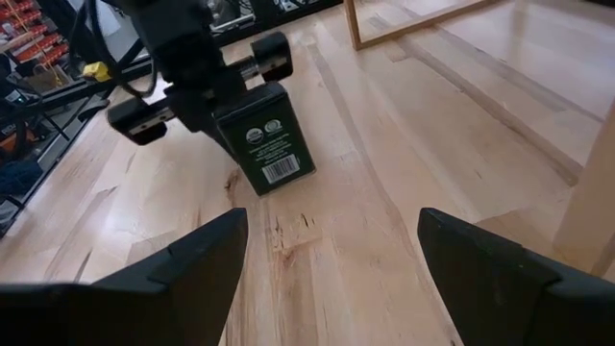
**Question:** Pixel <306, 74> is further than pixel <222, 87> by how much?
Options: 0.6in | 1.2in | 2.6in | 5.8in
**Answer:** 5.8in

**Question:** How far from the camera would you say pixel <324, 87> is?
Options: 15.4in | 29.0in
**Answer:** 15.4in

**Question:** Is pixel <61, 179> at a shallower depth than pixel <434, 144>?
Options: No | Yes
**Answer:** No

